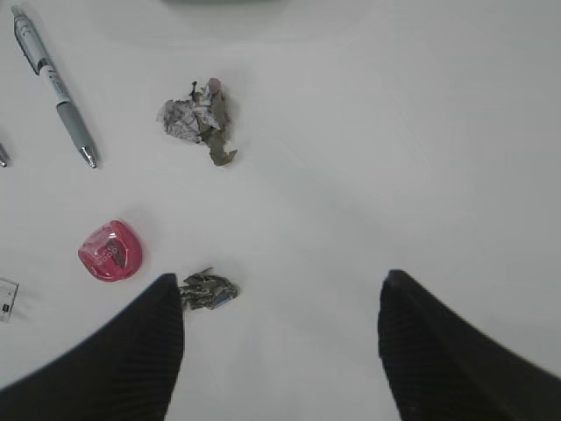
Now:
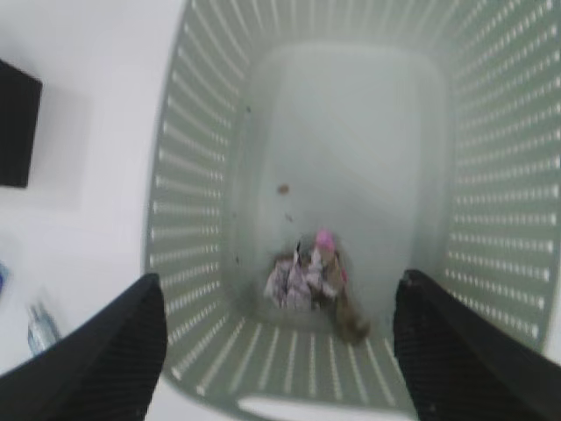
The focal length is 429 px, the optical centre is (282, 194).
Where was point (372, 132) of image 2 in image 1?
out of view
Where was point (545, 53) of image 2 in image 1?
out of view
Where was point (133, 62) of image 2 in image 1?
out of view
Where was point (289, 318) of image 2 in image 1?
out of view
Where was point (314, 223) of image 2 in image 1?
out of view
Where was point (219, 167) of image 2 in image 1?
out of view
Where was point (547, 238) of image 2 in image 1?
out of view
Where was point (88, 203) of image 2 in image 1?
out of view
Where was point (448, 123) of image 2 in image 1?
out of view
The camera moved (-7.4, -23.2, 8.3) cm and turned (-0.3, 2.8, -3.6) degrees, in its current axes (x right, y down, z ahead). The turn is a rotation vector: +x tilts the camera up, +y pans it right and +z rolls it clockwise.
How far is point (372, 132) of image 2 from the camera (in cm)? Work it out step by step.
In image 1: out of view, so can't triangulate
Depth by eye: about 25.2 cm
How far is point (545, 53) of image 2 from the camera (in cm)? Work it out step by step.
In image 1: out of view, so can't triangulate
Depth by eye: about 17.5 cm
